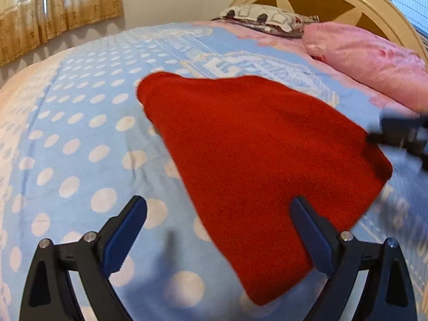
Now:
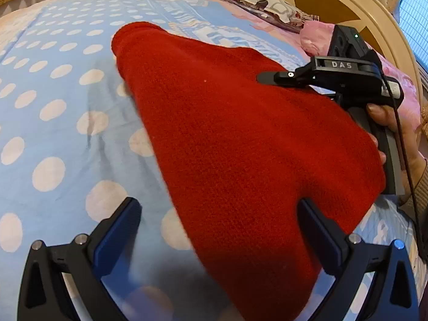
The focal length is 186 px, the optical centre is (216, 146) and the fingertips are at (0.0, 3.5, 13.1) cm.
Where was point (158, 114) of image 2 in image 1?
[182, 146]
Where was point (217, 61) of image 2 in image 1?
[224, 93]
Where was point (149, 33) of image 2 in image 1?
[166, 82]
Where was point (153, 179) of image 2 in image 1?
[183, 194]
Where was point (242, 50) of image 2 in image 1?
[246, 77]
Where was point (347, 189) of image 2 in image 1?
[347, 185]
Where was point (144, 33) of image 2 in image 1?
[162, 83]
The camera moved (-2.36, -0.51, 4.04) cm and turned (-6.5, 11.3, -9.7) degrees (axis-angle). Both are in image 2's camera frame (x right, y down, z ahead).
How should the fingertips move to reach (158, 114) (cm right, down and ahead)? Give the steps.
In image 1: (182, 146)
Lens distortion: small
Corrected for the turn = (182, 146) rotated by (6.5, -11.3, 9.7) degrees = (144, 115)
Shift in x = 144 - 158 = -14 px
Pixels from centre = 144 - 216 = -72 px
Depth = (focal length * move right - pixels from centre * move ahead) / shift = (186 * (-2.36) - (-72) * 4.04) / (-14) = (-438.96 - (-290.88)) / (-14) = -148.08 / (-14) = 10.6 cm
Right of the camera = (x - centre x) * depth / focal length = (158 - 216) * 10.6 / 186 = -3.3 cm
Down from the camera = (y - centre y) * depth / focal length = (114 - 146) * 10.6 / 186 = -1.8 cm
Offset = (right, down, depth) - fingertips = (-3.3, -1.8, 10.6) - (0.0, 3.5, 13.1) = (-3.3, -5.3, -2.5) cm
Between the fingers? no
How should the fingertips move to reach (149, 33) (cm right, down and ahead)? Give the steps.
In image 1: (166, 82)
Lens distortion: too large to triangulate
Depth by eye ≈ 15.2 cm
Right of the camera ≈ -6.6 cm
Down from the camera ≈ -11.2 cm
Offset = (right, down, depth) - fingertips = (-6.6, -11.2, 15.2) - (0.0, 3.5, 13.1) = (-6.6, -14.7, 2.1) cm
Between the fingers? no
